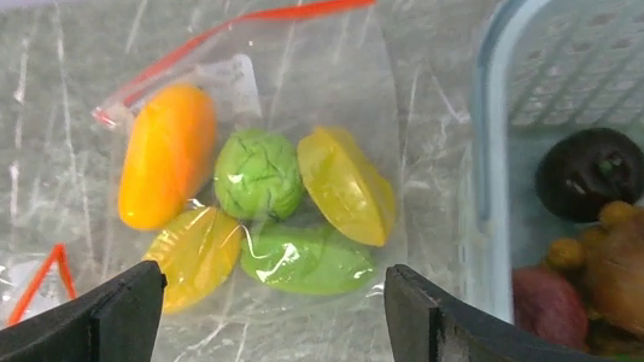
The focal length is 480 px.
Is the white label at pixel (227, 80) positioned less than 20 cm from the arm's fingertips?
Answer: Nope
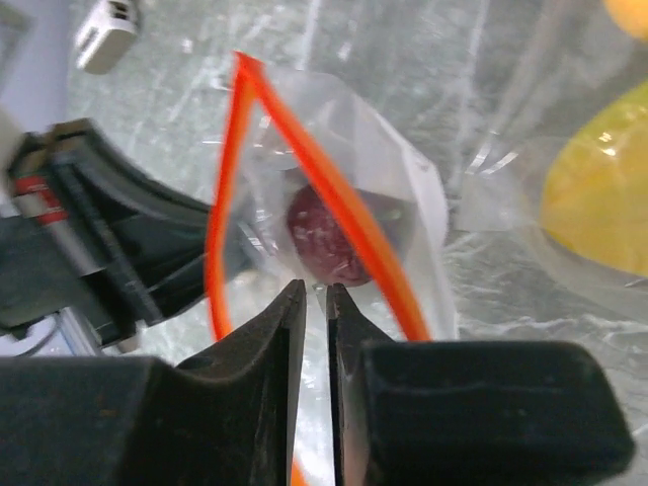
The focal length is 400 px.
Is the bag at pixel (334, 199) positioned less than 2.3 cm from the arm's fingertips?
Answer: Nope
